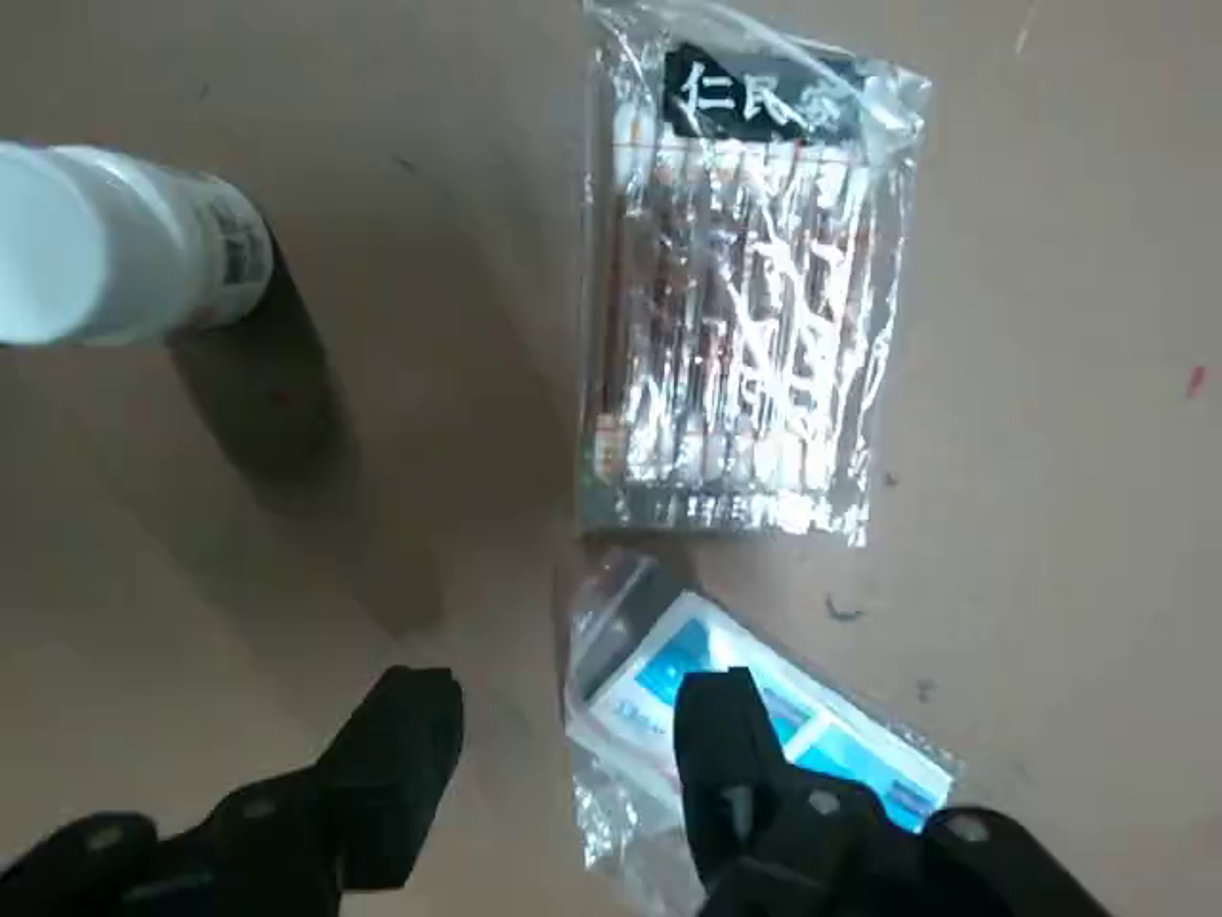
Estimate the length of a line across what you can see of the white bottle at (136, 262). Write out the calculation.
Physical size: about 3.1 cm
Endpoints: (136, 159), (136, 341)
Apparent size = 341 - 159 = 182 px
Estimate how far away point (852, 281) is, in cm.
17.0
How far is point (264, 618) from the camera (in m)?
0.19
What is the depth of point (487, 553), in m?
0.18
